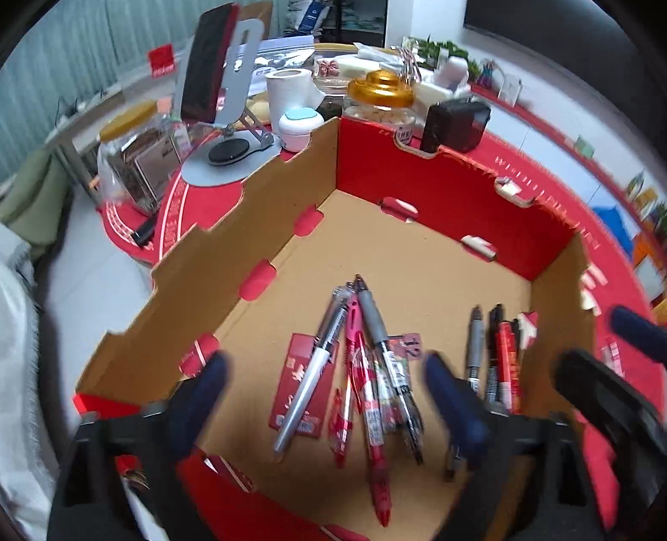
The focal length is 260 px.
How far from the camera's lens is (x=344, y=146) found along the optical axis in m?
0.228

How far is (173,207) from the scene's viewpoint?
27.1cm

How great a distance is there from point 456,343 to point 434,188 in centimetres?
13.5

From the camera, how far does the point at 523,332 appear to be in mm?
192

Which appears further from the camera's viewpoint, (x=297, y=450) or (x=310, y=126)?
(x=310, y=126)

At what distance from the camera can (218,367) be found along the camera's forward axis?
8.7 centimetres

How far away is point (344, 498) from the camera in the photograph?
122 millimetres

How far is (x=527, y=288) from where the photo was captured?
217mm

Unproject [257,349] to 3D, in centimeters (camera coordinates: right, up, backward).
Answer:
(-5.7, -5.8, -18.1)

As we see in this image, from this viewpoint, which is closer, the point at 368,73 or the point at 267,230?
the point at 267,230

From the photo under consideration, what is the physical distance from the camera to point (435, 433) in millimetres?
148

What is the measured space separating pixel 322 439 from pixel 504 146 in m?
0.578

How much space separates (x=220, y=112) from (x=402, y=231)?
236 millimetres

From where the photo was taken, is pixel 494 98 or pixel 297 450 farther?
pixel 494 98

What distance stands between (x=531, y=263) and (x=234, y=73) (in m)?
0.362

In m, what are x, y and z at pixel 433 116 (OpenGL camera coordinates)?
(0.126, 0.195, -0.270)

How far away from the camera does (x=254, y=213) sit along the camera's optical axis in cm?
17.5

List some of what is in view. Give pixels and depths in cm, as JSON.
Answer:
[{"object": "black radio", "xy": [454, 125], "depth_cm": 27.6}, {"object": "grey pen", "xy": [375, 328], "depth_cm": 17.0}, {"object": "paper roll", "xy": [287, 93], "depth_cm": 29.3}, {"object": "gold-lidded jar", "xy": [380, 99], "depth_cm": 26.6}, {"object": "cardboard box", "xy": [254, 215], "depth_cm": 17.6}, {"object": "phone stand", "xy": [229, 121], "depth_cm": 23.2}]
